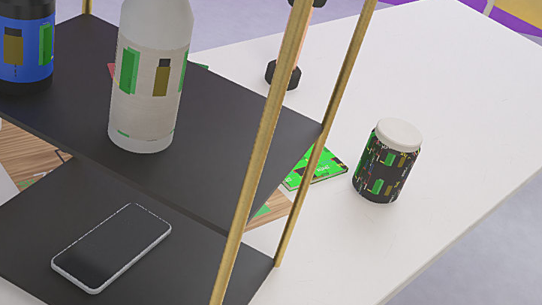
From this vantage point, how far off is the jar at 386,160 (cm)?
94.4 centimeters.
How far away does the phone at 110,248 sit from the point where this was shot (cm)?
77.1 centimeters.
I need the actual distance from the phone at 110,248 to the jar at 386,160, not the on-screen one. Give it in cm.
43.1 centimeters.
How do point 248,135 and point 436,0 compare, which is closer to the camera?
Point 248,135.
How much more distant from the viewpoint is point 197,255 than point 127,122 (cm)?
24.5 centimeters.
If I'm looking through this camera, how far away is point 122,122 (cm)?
56.5 centimeters.
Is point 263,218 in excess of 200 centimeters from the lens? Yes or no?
No.
